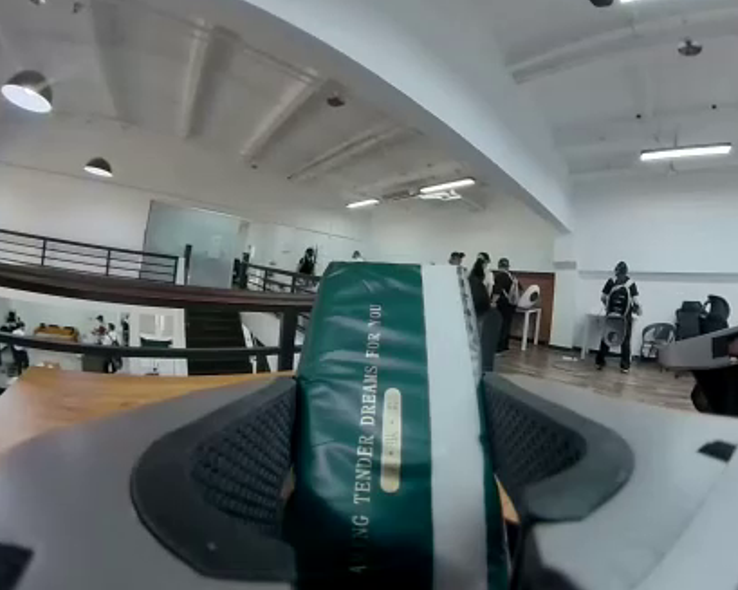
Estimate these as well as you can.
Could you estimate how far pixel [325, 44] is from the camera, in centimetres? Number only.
93

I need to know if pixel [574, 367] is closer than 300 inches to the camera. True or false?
true

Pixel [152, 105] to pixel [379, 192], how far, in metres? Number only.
5.14

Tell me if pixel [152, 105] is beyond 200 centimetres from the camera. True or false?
true

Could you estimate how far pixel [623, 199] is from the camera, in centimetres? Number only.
319

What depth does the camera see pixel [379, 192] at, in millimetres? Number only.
6110

